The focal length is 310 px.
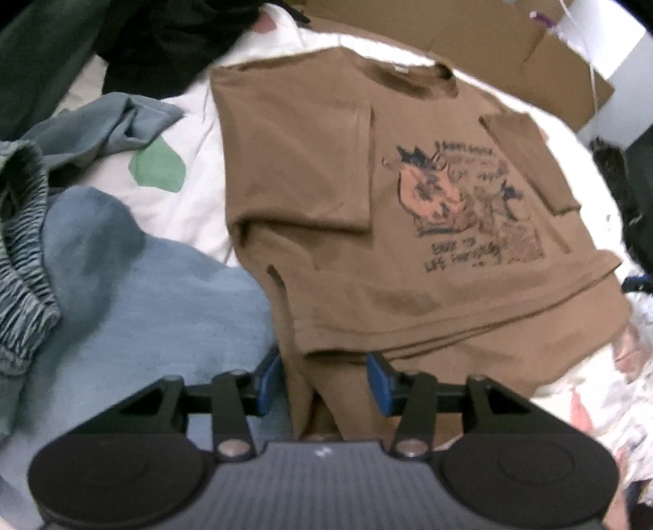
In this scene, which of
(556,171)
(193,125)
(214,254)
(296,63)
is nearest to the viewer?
(214,254)

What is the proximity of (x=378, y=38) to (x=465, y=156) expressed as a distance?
1.291 ft

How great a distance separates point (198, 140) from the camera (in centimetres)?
24.2

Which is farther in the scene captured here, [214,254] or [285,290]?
[214,254]

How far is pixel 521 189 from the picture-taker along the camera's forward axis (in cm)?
33.2

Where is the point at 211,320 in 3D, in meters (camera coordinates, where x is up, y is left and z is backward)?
(-0.020, 0.070, -0.178)

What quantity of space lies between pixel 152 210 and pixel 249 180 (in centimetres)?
8.9

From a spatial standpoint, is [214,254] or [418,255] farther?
[418,255]

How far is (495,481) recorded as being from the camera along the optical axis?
0.04 m

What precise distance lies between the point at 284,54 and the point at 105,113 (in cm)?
23.9

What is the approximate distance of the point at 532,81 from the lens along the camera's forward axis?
17.50 inches

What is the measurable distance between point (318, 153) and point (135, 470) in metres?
0.27

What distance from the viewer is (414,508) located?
1.58 inches

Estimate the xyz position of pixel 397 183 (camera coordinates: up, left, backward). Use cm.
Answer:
(10.3, -7.1, -27.6)

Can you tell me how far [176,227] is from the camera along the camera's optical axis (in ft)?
0.71

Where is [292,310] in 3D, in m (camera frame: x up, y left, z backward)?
(-0.012, 0.019, -0.178)

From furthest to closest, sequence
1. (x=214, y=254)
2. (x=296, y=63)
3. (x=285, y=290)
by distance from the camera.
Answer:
(x=296, y=63) → (x=214, y=254) → (x=285, y=290)

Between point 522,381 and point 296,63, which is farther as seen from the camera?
point 296,63

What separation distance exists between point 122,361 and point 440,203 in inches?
12.02

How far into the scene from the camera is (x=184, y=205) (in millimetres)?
223

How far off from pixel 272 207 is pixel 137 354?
0.14 metres

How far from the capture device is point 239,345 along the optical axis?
0.18 meters

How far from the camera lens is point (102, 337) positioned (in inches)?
6.27
